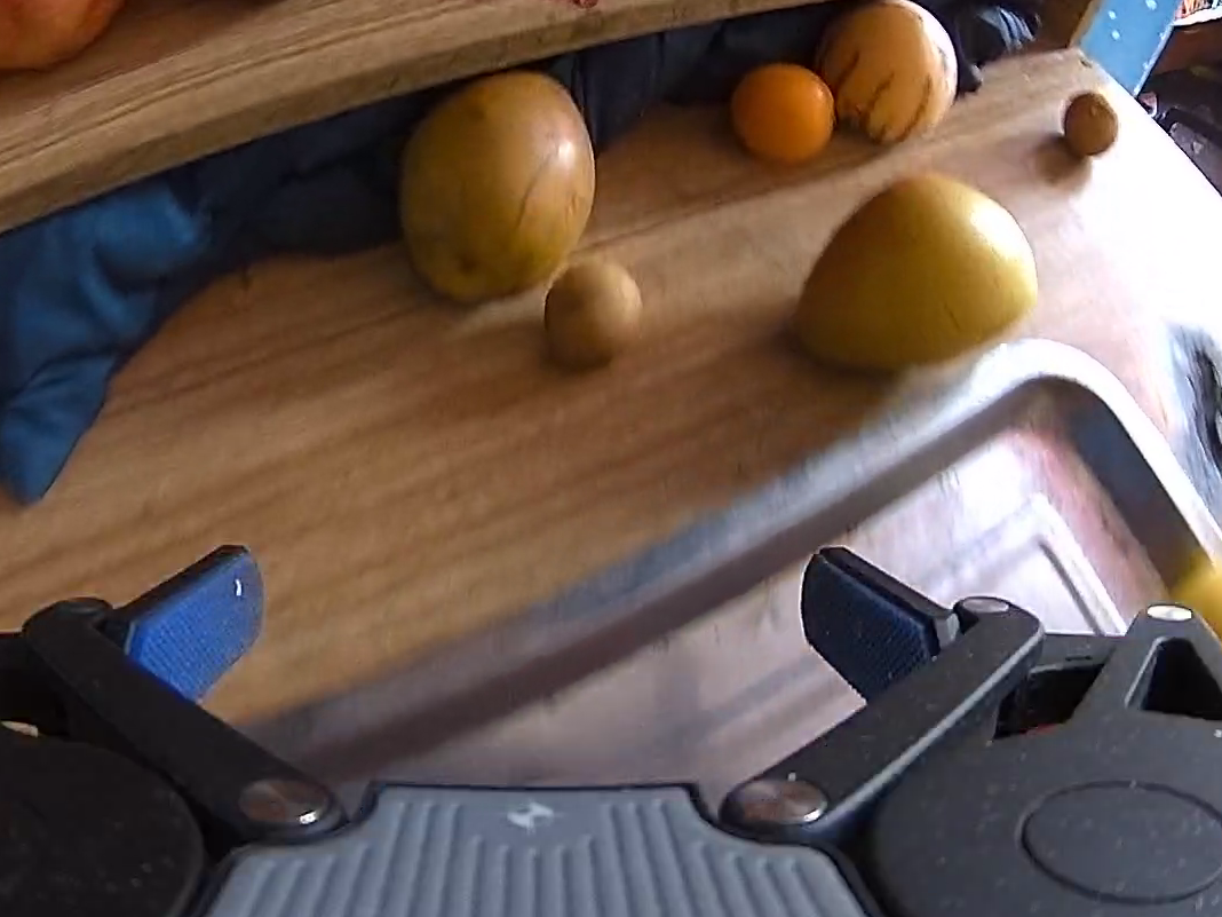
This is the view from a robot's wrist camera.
### Can you estimate how wide the brownish-yellow round fruit at (497, 188) actually is?
I'd put it at 52 mm.

### Range to the brownish-yellow round fruit at (497, 188)?
I'd say 211 mm.

